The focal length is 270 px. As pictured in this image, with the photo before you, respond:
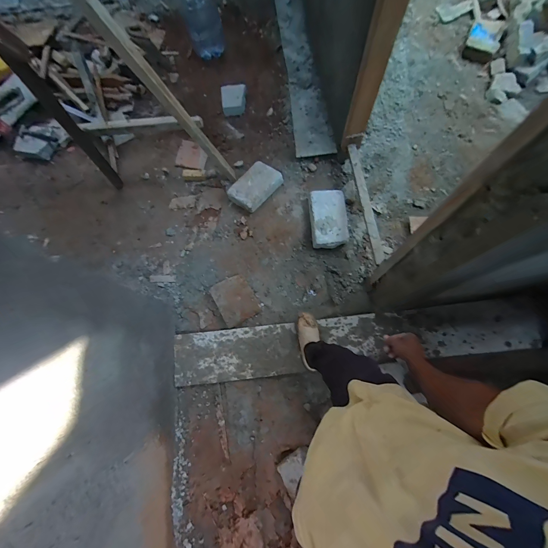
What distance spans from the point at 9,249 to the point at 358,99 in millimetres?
1437

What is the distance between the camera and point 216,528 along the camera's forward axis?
3.801 ft

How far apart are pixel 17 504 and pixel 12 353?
0.981ft

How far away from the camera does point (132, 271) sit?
1554 millimetres

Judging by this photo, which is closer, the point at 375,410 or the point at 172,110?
the point at 375,410

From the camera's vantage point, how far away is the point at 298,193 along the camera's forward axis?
1598 mm

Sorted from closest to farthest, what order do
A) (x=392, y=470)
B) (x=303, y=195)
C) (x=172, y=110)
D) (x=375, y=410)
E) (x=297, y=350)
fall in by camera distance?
(x=392, y=470) < (x=375, y=410) < (x=172, y=110) < (x=297, y=350) < (x=303, y=195)

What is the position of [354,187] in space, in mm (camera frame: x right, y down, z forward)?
(458, -493, 1535)

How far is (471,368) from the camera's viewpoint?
3.053ft

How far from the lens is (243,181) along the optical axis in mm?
1577

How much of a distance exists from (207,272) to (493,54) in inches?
89.97

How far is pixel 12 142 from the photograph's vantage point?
1.700 meters

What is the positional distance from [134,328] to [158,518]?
755 mm

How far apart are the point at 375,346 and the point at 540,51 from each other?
2035 millimetres

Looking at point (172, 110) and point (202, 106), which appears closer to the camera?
point (172, 110)

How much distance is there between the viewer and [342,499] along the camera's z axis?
1.159 ft

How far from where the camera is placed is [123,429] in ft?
2.926

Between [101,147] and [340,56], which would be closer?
[340,56]

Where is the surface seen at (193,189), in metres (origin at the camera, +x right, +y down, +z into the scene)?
(-0.490, -0.511, 1.631)

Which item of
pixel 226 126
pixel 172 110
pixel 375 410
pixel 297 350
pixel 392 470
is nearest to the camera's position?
pixel 392 470

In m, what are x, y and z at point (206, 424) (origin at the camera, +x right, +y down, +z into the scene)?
(-0.322, 0.719, 1.284)

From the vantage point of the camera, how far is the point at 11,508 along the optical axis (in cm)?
53.4

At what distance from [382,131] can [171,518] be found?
230.9 centimetres
